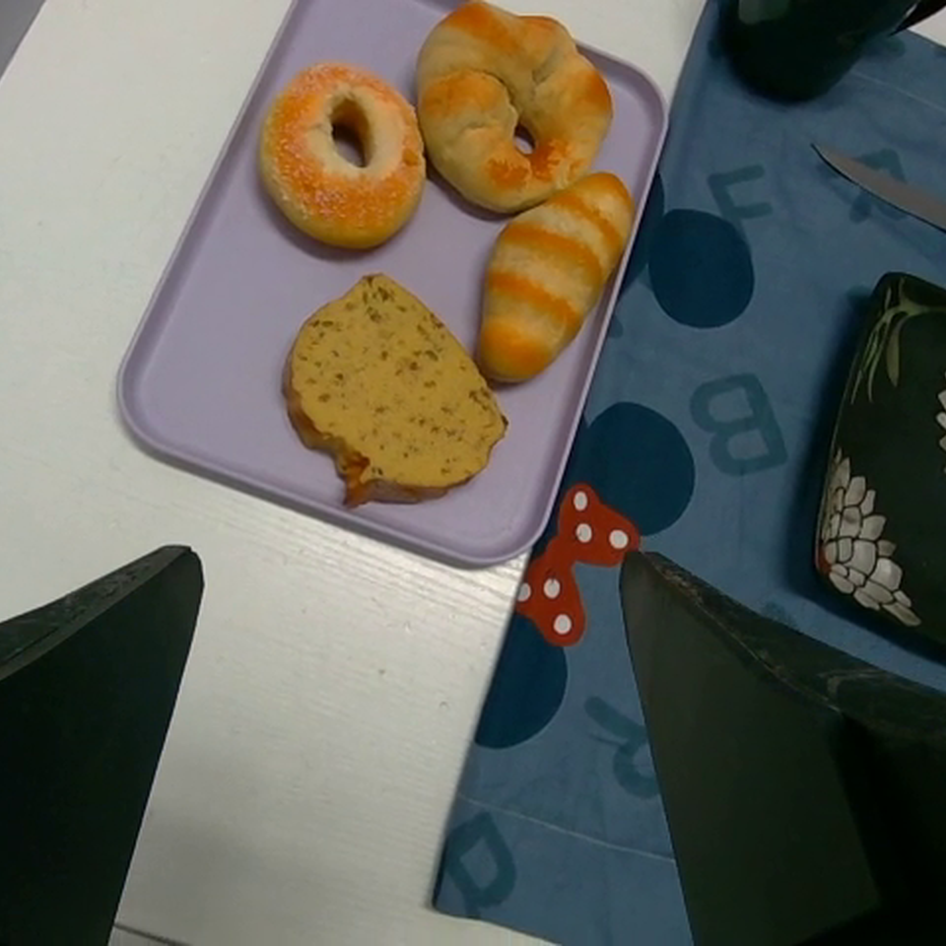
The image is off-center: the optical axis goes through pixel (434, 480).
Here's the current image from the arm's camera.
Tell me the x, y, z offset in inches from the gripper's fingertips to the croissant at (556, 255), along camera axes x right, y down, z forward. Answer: (2.6, -5.1, 9.3)
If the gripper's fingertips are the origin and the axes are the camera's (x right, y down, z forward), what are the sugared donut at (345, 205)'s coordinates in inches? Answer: (-1.5, -6.0, 9.1)
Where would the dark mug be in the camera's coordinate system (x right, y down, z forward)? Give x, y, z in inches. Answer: (8.1, -9.8, 17.3)
